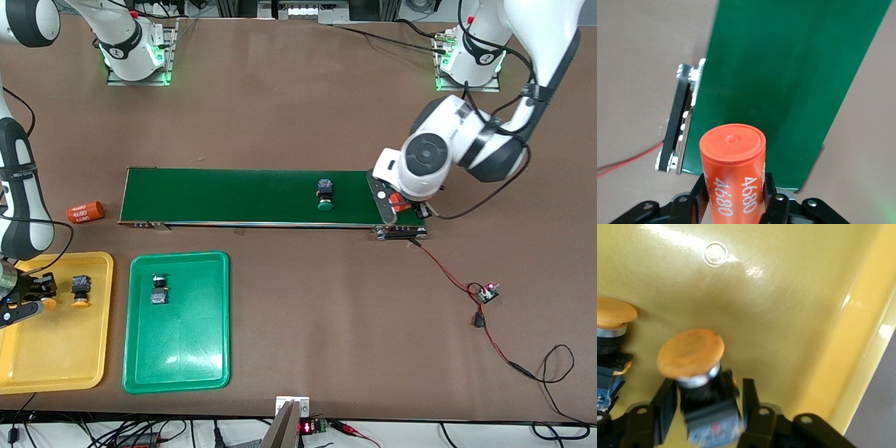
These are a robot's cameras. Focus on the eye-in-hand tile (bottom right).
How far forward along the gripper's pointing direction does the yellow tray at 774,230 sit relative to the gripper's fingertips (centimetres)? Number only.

2.4

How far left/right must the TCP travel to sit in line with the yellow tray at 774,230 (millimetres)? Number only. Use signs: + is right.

46

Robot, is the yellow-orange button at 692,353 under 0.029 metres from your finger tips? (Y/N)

N.

